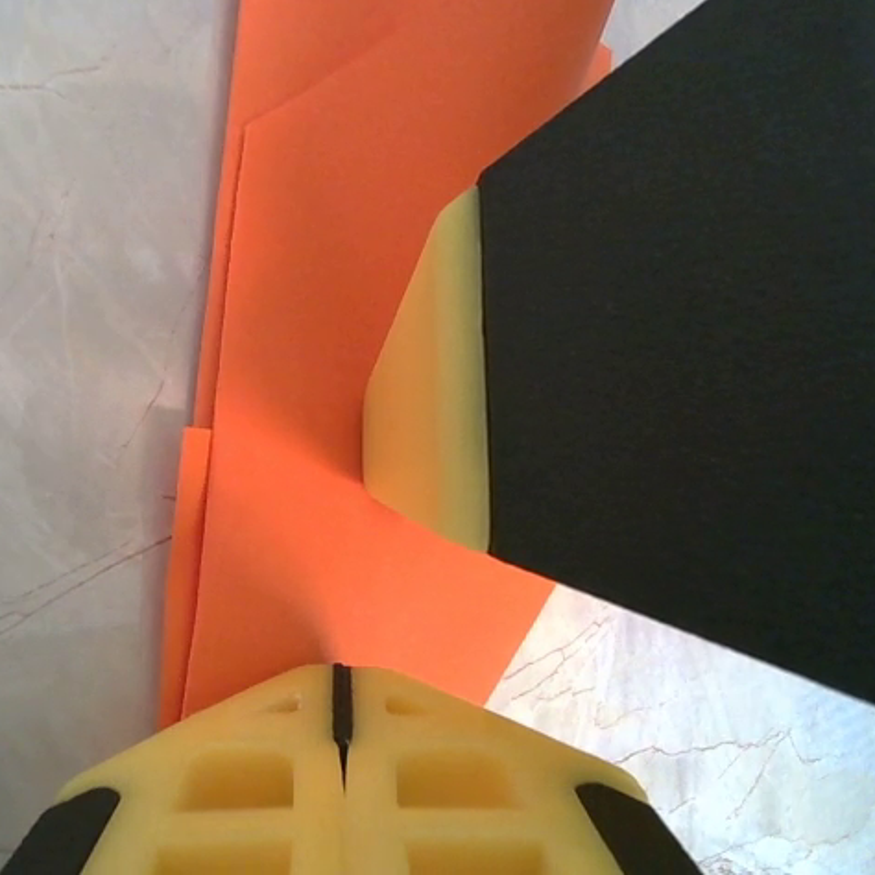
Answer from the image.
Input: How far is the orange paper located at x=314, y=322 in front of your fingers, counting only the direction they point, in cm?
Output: 3.0 cm
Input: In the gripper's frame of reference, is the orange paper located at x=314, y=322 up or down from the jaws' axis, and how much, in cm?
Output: 4.2 cm up
